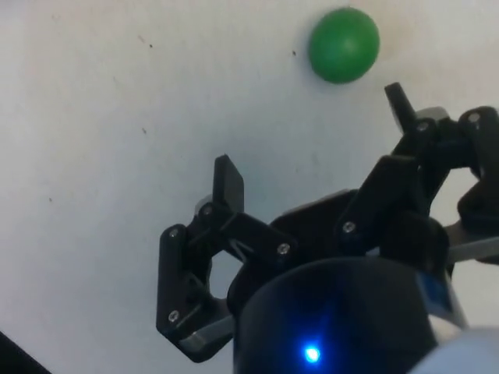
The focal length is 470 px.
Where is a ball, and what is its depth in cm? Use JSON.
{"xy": [343, 44], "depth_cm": 27.5}
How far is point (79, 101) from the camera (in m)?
0.352
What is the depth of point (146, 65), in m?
0.331
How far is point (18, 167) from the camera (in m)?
0.392
